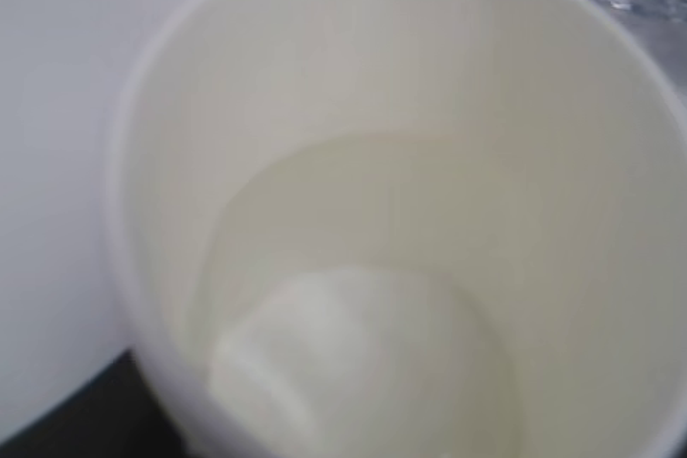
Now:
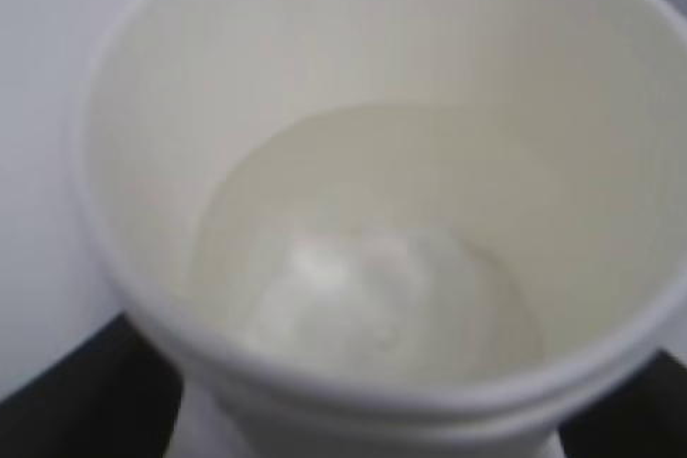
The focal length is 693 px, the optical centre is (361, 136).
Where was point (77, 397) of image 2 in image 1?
on the gripper
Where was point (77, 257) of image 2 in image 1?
out of view
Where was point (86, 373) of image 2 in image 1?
on the gripper
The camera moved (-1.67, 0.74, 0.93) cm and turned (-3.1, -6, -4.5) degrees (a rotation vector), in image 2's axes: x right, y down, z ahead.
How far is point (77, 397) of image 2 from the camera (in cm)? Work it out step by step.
In image 1: it moves with the camera, so can't triangulate
Depth by eye ≈ 8.0 cm
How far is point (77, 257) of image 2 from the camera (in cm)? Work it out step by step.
In image 1: out of view, so can't triangulate
Depth by eye ≈ 16.4 cm
